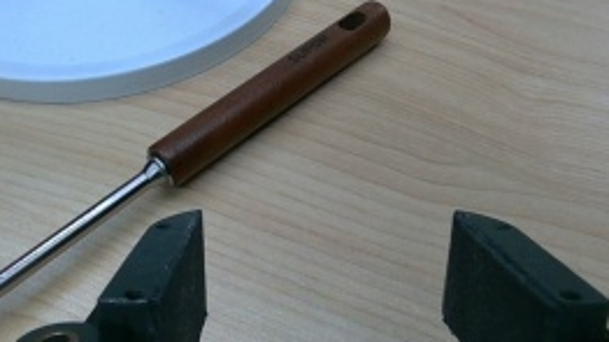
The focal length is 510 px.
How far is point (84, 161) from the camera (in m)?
0.197
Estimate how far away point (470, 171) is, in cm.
19.1
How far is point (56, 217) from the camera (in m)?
0.183
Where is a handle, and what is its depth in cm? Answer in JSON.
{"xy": [247, 108], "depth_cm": 19.2}
